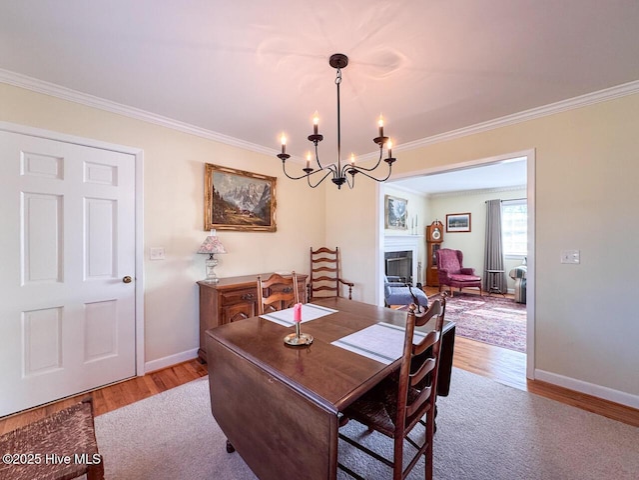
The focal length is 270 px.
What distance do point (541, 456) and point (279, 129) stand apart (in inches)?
129

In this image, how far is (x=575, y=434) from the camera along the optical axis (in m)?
1.76

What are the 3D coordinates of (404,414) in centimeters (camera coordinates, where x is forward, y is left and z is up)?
(112, -36, -73)

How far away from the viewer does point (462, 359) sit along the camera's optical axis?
287 cm

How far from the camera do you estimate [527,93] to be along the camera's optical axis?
2.15 meters

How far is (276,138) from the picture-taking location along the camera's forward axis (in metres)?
3.09

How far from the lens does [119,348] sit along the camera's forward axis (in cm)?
240

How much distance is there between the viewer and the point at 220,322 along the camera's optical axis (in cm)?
254

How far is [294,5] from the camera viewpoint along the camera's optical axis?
1.34m

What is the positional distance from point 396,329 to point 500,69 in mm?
1902

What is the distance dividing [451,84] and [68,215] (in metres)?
3.18

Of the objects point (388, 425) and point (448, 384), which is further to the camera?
point (448, 384)

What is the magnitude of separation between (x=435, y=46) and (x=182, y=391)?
10.3 ft

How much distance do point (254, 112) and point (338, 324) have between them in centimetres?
201

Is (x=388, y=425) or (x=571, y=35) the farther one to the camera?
(x=571, y=35)

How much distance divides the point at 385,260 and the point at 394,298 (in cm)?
150

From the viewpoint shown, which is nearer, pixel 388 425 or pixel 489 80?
pixel 388 425

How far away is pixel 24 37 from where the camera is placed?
156 cm

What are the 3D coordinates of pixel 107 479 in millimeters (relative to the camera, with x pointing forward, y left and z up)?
(1422, 1130, -1273)

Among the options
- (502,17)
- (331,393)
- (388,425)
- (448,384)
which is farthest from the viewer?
(448,384)

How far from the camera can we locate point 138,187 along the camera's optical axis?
247cm

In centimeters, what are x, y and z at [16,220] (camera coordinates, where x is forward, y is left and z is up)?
(196, 223, 14)

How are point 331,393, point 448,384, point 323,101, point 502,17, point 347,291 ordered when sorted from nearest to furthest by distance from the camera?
point 331,393 → point 502,17 → point 448,384 → point 323,101 → point 347,291
